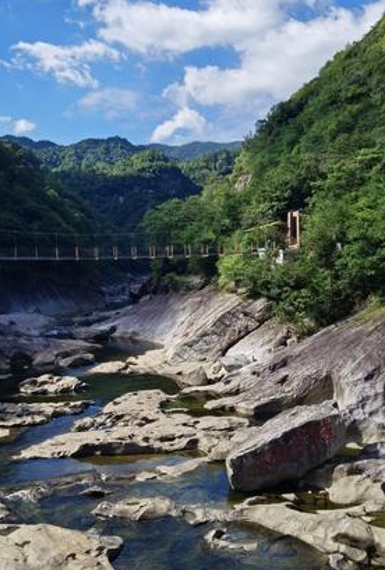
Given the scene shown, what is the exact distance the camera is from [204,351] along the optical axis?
2967 cm

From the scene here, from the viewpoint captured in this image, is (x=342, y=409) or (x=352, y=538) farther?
(x=342, y=409)

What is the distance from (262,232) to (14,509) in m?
25.7

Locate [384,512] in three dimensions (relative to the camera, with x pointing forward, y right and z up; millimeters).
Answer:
(12029, 3894, -4626)

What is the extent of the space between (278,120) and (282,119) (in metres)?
0.47

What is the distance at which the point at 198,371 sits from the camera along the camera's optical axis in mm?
26395

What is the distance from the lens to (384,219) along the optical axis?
21101mm

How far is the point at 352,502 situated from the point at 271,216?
2735cm

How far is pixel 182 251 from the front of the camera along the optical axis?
4545 cm

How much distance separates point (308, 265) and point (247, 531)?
52.7ft

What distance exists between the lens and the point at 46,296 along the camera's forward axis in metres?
59.8

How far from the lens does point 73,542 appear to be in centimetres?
1078

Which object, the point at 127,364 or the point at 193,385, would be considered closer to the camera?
the point at 193,385

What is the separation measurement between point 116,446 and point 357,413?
6.99 metres

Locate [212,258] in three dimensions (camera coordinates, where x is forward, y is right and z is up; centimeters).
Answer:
(4086, 139, 185)

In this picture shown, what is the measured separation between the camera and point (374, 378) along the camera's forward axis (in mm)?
17491

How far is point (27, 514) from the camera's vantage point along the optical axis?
12.5 m

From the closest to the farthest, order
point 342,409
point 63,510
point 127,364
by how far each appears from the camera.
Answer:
point 63,510, point 342,409, point 127,364

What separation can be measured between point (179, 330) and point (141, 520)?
919 inches

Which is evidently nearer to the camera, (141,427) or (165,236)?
(141,427)

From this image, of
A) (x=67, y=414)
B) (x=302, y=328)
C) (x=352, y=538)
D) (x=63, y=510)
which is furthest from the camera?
(x=302, y=328)

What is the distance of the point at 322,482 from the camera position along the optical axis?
13.7m

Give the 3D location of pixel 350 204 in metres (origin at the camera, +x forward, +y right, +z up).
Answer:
(27.25, 7.31, 3.74)
